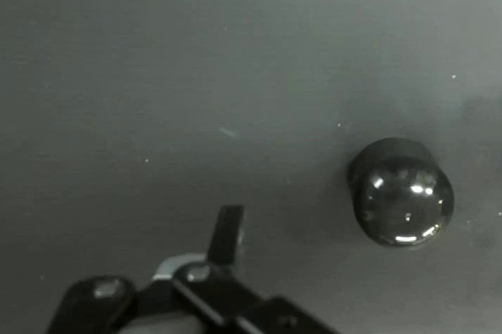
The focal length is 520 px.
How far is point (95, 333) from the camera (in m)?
0.09
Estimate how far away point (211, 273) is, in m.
0.11
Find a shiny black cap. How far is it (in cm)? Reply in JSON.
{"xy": [401, 188], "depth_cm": 25.6}
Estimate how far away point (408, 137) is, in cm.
29.6
